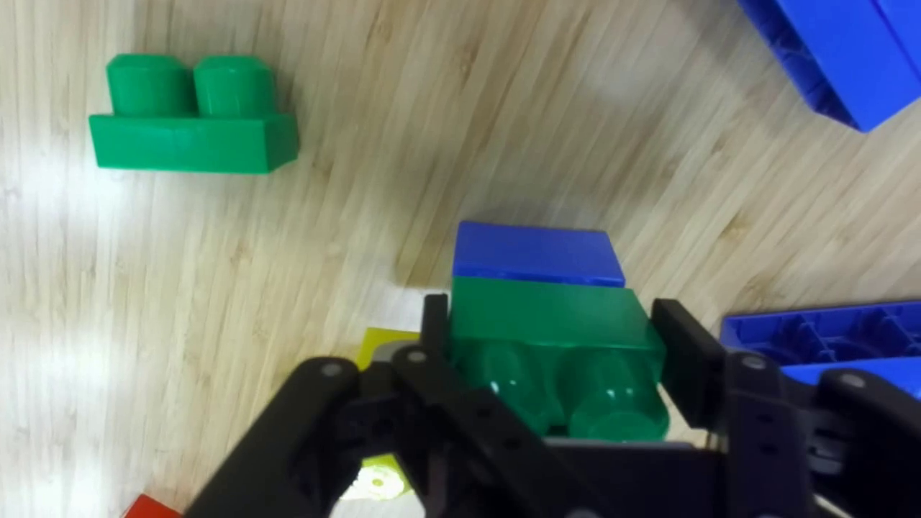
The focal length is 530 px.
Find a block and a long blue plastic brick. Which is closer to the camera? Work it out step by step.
Block: at (561, 256), depth ≈ 20.1 cm
Long blue plastic brick: at (855, 337), depth ≈ 23.2 cm
Depths: 20.1 < 23.2
Answer: block
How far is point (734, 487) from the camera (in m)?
0.077
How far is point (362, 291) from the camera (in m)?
0.243
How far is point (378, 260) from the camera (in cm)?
23.5
